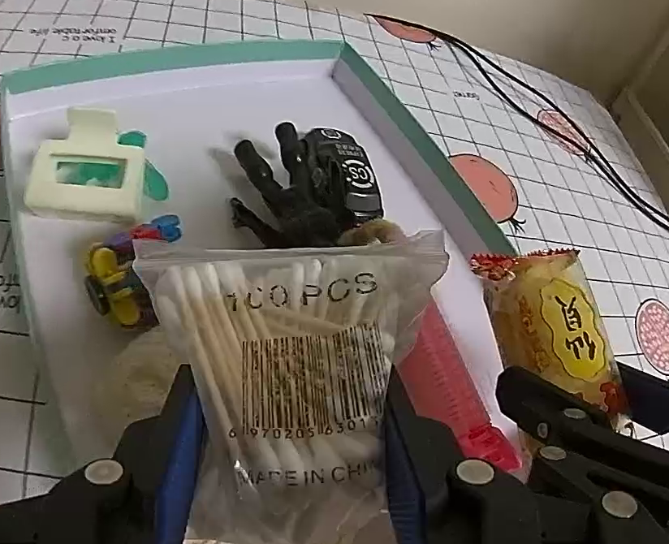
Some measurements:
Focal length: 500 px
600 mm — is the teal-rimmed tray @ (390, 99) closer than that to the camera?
Yes.
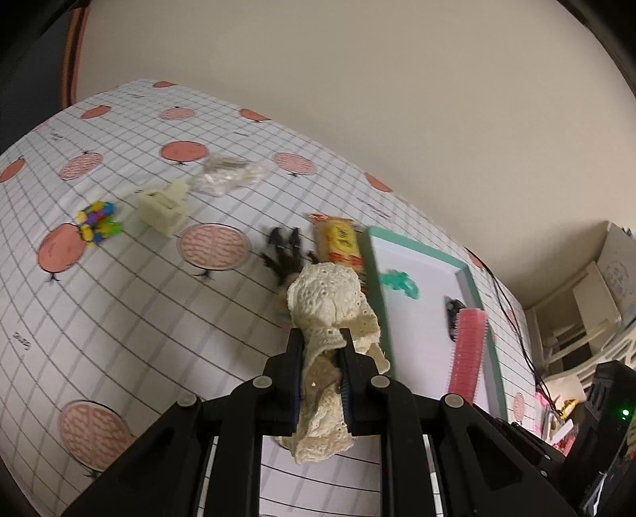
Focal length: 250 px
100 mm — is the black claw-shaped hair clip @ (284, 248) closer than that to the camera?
No.
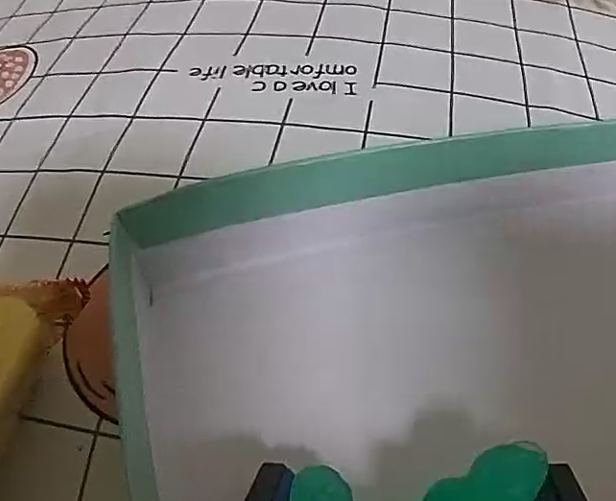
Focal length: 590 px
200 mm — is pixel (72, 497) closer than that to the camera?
Yes.
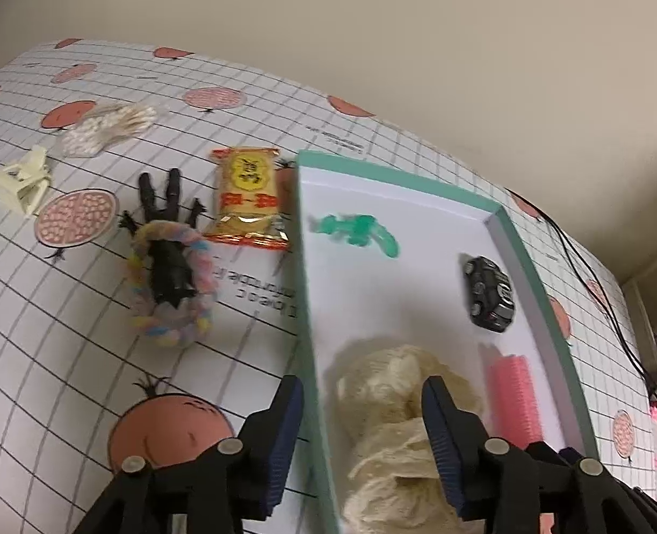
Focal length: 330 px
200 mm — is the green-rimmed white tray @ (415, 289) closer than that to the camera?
No.
